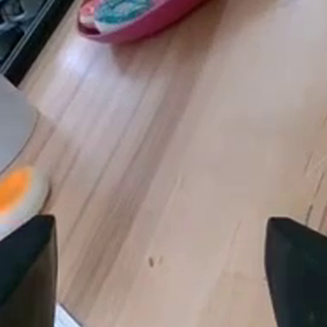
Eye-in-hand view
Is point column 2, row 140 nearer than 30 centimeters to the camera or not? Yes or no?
no
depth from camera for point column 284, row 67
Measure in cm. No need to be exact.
Depth: 30 centimeters.
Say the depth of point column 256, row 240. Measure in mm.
Depth: 238 millimeters.
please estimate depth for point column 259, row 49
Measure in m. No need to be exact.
I'd estimate 0.33 meters.
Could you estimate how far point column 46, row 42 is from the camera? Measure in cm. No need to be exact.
Close to 60 centimeters.
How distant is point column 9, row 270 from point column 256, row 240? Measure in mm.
Just about 170 millimeters.
